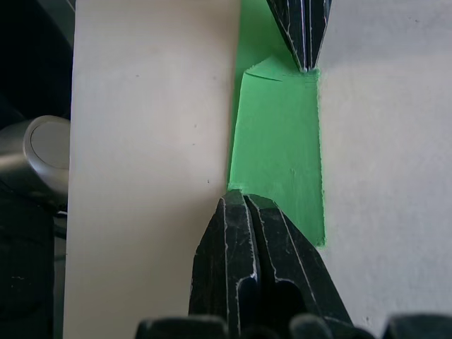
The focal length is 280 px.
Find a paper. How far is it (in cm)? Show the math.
Pixel: (275, 159)
Edges: (235, 124), (318, 121)
Span in the image = √((318 - 235)² + (124 - 121)²) = 83 px
True span ≈ 3.4 cm
Distance = focal length · true span / span in the image = 280 · 3.4 / 83 = 11.5 cm
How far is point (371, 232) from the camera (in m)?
0.095
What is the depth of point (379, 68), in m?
0.121
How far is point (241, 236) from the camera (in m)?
0.066
